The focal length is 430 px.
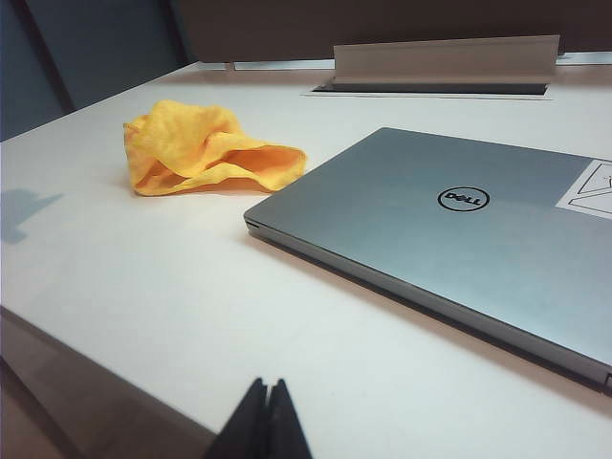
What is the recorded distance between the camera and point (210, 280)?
0.360 m

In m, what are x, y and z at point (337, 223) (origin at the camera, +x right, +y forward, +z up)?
(0.021, 0.364, 0.004)

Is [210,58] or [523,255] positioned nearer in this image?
[523,255]

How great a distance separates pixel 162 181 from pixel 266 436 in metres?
0.479

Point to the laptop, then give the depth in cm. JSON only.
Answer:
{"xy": [459, 239], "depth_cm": 31.9}

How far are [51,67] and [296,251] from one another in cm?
146.9

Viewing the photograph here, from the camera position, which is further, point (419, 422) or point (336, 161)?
point (336, 161)

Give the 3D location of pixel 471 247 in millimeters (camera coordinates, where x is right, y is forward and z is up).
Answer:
(114, 309, -14)

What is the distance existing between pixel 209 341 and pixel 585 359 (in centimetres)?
22.5

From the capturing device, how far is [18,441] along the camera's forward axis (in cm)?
102.4

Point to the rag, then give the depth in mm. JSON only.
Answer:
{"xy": [206, 148], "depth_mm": 526}

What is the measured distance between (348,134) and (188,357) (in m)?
0.379

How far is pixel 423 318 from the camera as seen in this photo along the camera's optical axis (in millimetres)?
288

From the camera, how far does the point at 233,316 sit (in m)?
0.320

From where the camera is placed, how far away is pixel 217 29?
0.972 meters

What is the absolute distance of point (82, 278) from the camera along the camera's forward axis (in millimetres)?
395

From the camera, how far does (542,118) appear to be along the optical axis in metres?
0.519

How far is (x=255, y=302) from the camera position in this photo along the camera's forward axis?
12.92 inches

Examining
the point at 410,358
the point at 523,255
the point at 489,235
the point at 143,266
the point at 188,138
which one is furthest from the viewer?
the point at 188,138
